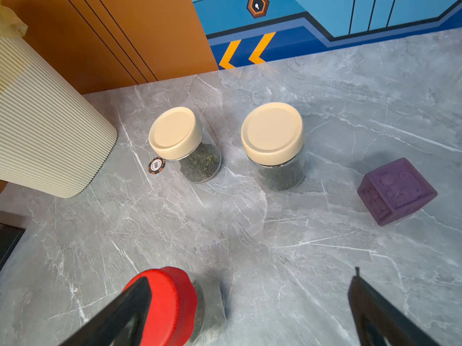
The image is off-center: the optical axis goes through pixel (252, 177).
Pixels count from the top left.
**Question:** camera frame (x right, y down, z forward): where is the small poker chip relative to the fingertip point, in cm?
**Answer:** (-21.0, -6.4, 34.2)

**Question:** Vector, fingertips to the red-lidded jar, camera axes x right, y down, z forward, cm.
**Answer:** (-5.6, 7.2, 8.3)

